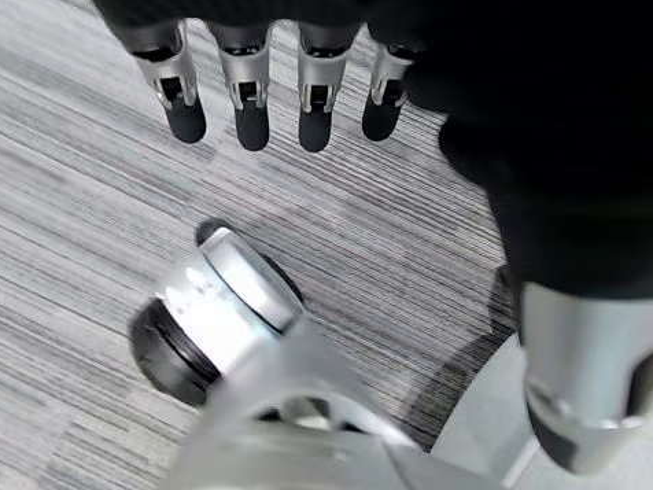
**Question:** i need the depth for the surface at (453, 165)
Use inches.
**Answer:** Approximately 2.5 inches.

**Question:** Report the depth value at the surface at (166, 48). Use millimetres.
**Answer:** Approximately 121 millimetres.

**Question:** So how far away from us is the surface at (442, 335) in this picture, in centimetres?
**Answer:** Approximately 58.0 centimetres.

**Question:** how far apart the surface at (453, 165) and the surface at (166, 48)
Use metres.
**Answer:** Approximately 0.098 metres.

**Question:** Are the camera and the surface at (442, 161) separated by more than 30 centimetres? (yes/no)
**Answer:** Yes.

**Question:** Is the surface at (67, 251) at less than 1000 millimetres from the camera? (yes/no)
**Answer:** Yes.

